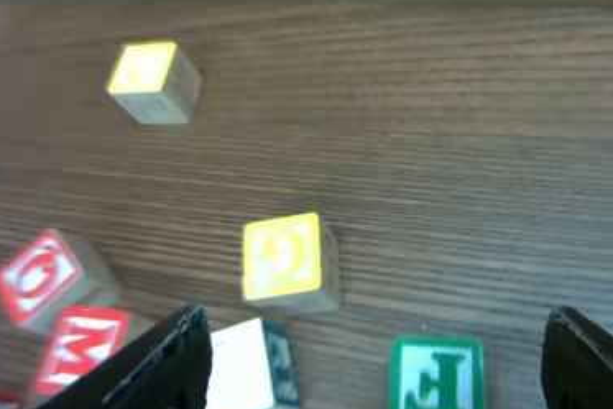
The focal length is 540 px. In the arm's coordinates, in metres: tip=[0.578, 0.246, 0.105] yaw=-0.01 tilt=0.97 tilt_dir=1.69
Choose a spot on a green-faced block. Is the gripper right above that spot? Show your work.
Green-faced block: at (437, 363)
Where the gripper would land: (419, 387)
Offset right in the image: about 0.006 m
Offset up in the image: about 0.007 m
Image right, in the arm's axes = (cos(yaw), sin(yaw)) = (cos(-0.01), sin(-0.01)) = (1.000, -0.010)
Image up, in the arm's axes = (-sin(yaw), cos(yaw)) = (0.010, 1.000)
Move = offset right * image right + offset up * image up = 0.006 * (1.000, -0.010) + 0.007 * (0.010, 1.000) = (0.006, 0.007) m
Target = tip + move = (0.578, 0.246) + (0.006, 0.007) = (0.584, 0.253) m
Distance to move = sqrt(0.006^2 + 0.007^2) = 0.009 m
Lined up (within 0.02 m)? 0.009 < 0.02, so yes
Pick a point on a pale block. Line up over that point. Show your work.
Pale block: at (252, 395)
Where the gripper would land: (419, 387)
Offset right in the image: about -0.056 m
Offset up in the image: about -0.002 m
Image right, in the arm's axes = (cos(yaw), sin(yaw)) = (cos(-0.01), sin(-0.01)) = (1.000, -0.010)
Image up, in the arm's axes = (-sin(yaw), cos(yaw)) = (0.010, 1.000)
Move = offset right * image right + offset up * image up = -0.056 * (1.000, -0.010) + (-0.002) * (0.010, 1.000) = (-0.056, -0.001) m
Target = tip + move = (0.578, 0.246) + (-0.056, -0.001) = (0.522, 0.245) m
Distance to move = sqrt((-0.056)^2 + (-0.001)^2) = 0.056 m
Lined up before the move (within 0.02 m)? 0.056 >= 0.02, so no
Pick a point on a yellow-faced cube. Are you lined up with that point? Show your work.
Yellow-faced cube: at (156, 79)
Where the gripper would land: (419, 387)
Offset right in the image: about -0.123 m
Offset up in the image: about 0.138 m
Image right, in the arm's axes = (cos(yaw), sin(yaw)) = (cos(-0.01), sin(-0.01)) = (1.000, -0.010)
Image up, in the arm's axes = (-sin(yaw), cos(yaw)) = (0.010, 1.000)
Move = offset right * image right + offset up * image up = -0.123 * (1.000, -0.010) + 0.138 * (0.010, 1.000) = (-0.122, 0.139) m
Target = tip + move = (0.578, 0.246) + (-0.122, 0.139) = (0.456, 0.385) m
Distance to move = sqrt((-0.122)^2 + 0.139^2) = 0.185 m
Lined up (within 0.02 m)? 0.185 >= 0.02, so no
